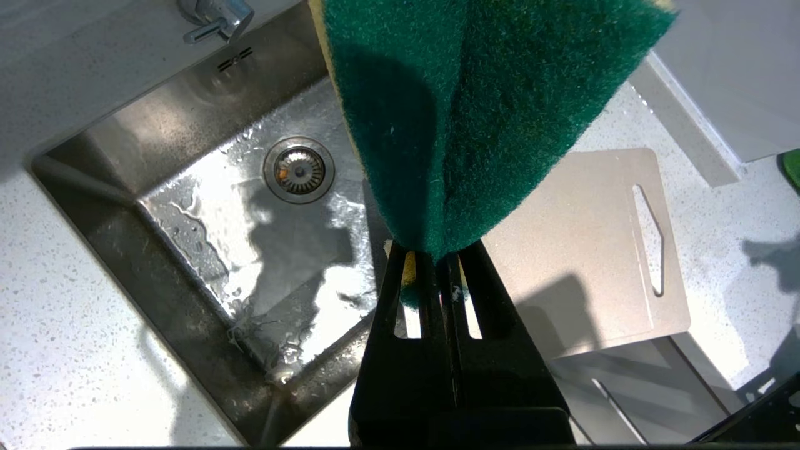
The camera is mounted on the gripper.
How much jaw opening does the drain located at column 298, row 164 require? [mm] No need to be exact. Use a full sentence.

The real-world width of the drain located at column 298, row 164 is close to 119 mm.

I want to know how far the drain located at column 298, row 164 is from the chrome faucet located at column 226, row 19. [mm] No need to be exact. Use a full sentence.

The distance separating the drain located at column 298, row 164 and the chrome faucet located at column 226, row 19 is roughly 315 mm.

Estimate the distance between the camera and the chrome faucet. [mm] No need to be exact. Use a full sentence.

Seen from the camera, the chrome faucet lies at a depth of 407 mm.

Where along the depth axis is the drain located at column 298, row 164, counting from the camera? [mm] No need to be exact. Use a full sentence.

In camera coordinates, the drain located at column 298, row 164 has a depth of 707 mm.

